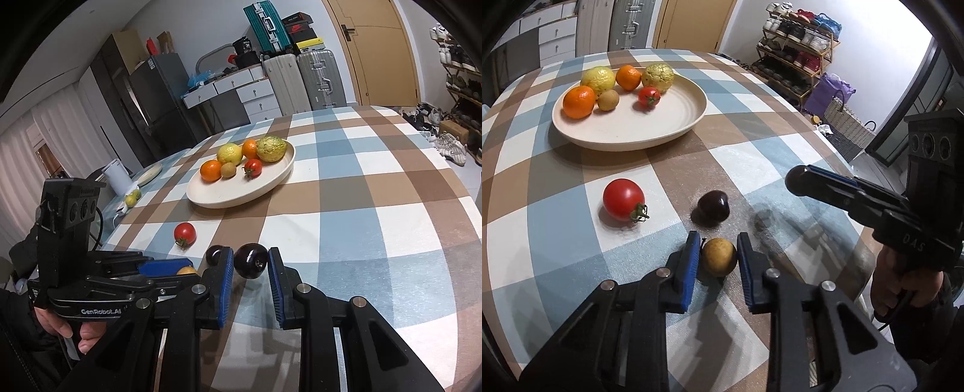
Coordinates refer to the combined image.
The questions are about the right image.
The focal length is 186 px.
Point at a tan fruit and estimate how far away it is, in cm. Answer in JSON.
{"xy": [718, 256], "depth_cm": 11.8}
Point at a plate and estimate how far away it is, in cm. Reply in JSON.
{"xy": [674, 120], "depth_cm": 23.7}
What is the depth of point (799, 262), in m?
0.168
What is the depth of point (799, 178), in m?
0.137
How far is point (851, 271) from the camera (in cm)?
18.0
